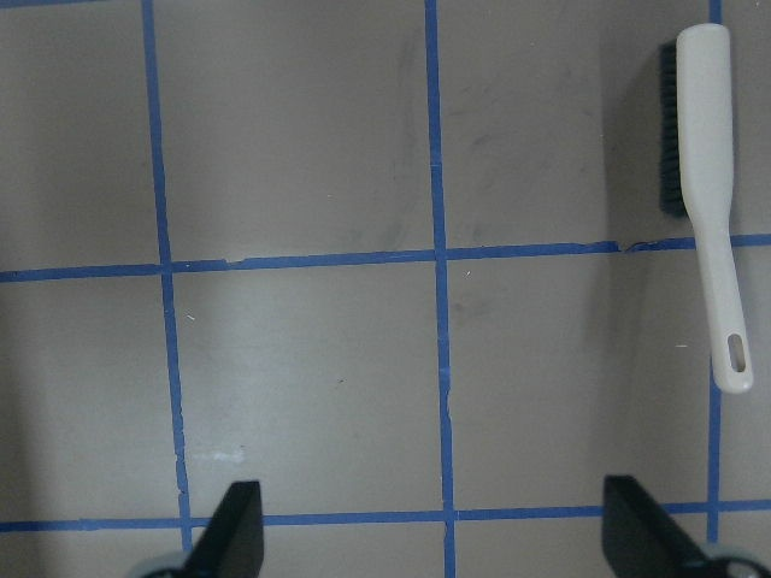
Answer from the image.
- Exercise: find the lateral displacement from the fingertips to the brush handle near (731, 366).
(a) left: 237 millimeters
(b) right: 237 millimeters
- b
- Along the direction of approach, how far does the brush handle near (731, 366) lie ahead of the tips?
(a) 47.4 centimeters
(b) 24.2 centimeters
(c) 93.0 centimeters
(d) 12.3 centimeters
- b
